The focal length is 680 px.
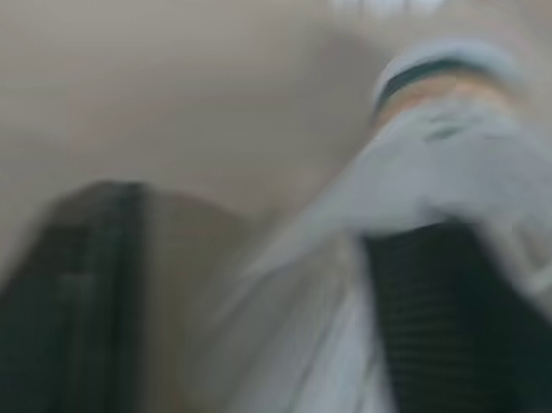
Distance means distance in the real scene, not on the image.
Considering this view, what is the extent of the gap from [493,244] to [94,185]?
5.9cm

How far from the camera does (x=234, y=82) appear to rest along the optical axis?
0.12 m

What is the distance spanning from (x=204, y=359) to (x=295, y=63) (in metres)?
0.06

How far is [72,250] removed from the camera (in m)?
0.07

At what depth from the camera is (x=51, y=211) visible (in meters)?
0.10

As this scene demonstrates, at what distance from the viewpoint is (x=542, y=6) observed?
154mm

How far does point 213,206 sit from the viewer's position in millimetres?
111

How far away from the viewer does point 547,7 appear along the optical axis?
15.5 centimetres

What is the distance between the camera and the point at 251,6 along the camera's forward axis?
14.2cm

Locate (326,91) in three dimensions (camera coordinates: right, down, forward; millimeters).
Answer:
(9, -22, 128)

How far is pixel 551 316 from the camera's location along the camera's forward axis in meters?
0.08

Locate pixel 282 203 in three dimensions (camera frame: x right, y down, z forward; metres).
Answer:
(0.001, -0.001, 0.114)

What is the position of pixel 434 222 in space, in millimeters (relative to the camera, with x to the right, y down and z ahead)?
(20, 2, 93)

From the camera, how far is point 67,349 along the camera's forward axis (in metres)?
0.06
